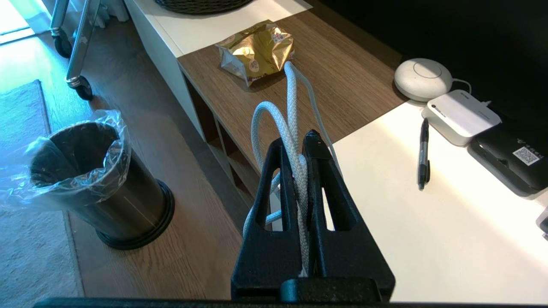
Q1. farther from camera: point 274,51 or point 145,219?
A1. Point 145,219.

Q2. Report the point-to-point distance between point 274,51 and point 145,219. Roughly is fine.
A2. 551 millimetres.

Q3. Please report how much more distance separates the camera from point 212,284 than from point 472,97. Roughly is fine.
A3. 226 millimetres.

